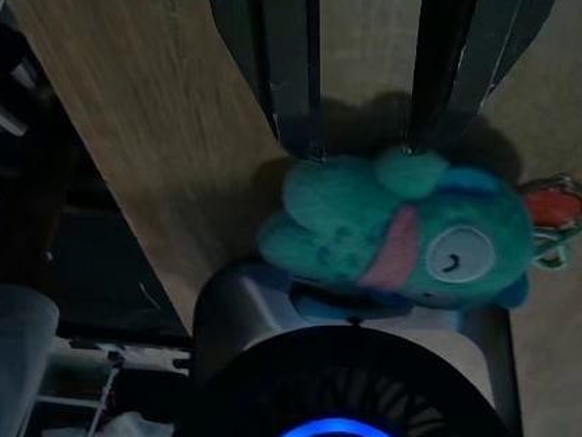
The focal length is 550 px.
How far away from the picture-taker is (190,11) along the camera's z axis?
16.1 centimetres

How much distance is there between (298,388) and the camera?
21.9 centimetres

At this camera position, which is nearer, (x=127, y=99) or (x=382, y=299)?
(x=127, y=99)

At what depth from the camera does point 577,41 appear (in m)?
0.157

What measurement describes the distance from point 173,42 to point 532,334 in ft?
0.905

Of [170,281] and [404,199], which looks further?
[170,281]

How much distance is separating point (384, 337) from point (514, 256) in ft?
0.191

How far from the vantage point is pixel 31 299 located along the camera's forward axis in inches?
36.40

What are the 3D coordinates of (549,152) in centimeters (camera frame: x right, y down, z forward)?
(9.4, -2.4, 19.8)

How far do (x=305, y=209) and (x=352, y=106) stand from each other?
3.8 centimetres

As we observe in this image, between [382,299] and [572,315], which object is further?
[572,315]

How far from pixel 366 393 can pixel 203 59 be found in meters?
0.135

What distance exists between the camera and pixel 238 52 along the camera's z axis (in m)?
0.080

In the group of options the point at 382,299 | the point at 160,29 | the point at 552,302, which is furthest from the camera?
the point at 552,302

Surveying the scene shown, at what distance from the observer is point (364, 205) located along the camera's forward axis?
185 mm

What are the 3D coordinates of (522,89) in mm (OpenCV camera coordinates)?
(74, -41, 174)

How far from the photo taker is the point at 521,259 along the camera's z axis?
19.8 centimetres

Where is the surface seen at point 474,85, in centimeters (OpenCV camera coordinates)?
(2.7, -2.0, 8.1)

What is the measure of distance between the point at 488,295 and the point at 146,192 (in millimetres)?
146

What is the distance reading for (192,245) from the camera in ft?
0.899

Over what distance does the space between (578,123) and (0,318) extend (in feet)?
2.961

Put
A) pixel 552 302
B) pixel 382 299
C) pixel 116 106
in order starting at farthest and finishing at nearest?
pixel 552 302 → pixel 382 299 → pixel 116 106

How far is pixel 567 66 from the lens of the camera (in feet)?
0.541
